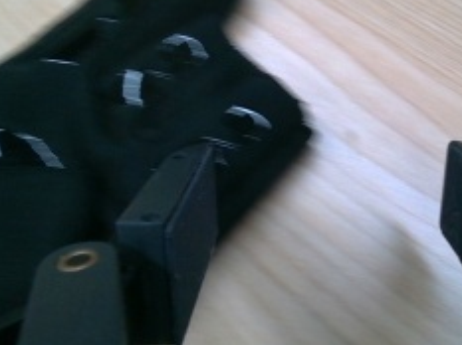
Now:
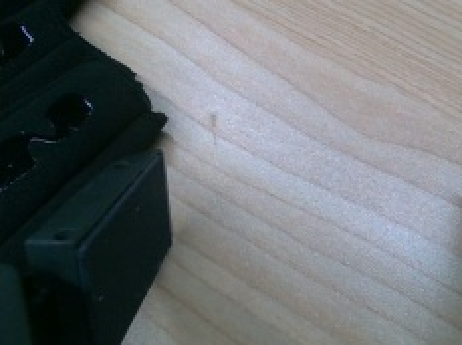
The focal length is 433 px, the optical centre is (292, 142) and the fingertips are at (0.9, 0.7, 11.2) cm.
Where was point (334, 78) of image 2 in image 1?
[457, 108]
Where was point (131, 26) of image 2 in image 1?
[279, 45]
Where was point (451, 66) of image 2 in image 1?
out of view
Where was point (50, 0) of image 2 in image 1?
[213, 16]
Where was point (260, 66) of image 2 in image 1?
[393, 92]
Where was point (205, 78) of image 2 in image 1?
[344, 98]
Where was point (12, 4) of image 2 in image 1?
[182, 17]
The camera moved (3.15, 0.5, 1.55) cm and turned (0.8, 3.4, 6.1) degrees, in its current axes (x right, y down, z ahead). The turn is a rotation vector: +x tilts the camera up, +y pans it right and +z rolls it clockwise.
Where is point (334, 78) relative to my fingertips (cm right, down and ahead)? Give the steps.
In image 1: (457, 108)
Lens distortion: small
Corrected for the turn = (457, 108) rotated by (-0.8, -3.4, -6.1) degrees = (424, 99)
Parallax in x = 424 - 334 = 90 px
Pixels from centre = 424 - 292 = 132 px
Depth = (focal length × move right - pixels from centre × move ahead) / parallax = (433 × 3.15 - 132 × 1.55) / 90 = (1363.95 - 204.6) / 90 = 1159.35 / 90 = 12.9 cm
Right of the camera = (x - centre x) × depth / focal length = (334 - 292) × 12.9 / 433 = 1.3 cm
Down from the camera = (y - centre y) × depth / focal length = (78 - 142) × 12.9 / 433 = -1.9 cm
From the fingertips = (right, down, depth) - fingertips = (1.3, -1.9, 12.9) - (0.9, 0.7, 11.2) = (0.4, -2.6, 1.7) cm
Would the fingertips close on that exact spot? no
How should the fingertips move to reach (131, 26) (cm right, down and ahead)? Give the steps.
In image 1: (279, 45)
Lens distortion: small
Corrected for the turn = (279, 45) rotated by (-0.8, -3.4, -6.1) degrees = (243, 54)
Parallax in x = 243 - 131 = 112 px
Pixels from centre = 243 - 292 = -49 px
Depth = (focal length × move right - pixels from centre × move ahead) / parallax = (433 × 3.15 - (-49) × 1.55) / 112 = (1363.95 - (-75.95)) / 112 = 1439.9 / 112 = 12.9 cm
Right of the camera = (x - centre x) × depth / focal length = (131 - 292) × 12.9 / 433 = -4.8 cm
Down from the camera = (y - centre y) × depth / focal length = (26 - 142) × 12.9 / 433 = -3.5 cm
From the fingertips = (right, down, depth) - fingertips = (-4.8, -3.5, 12.9) - (0.9, 0.7, 11.2) = (-5.7, -4.2, 1.7) cm
Would the fingertips close on that exact spot? no
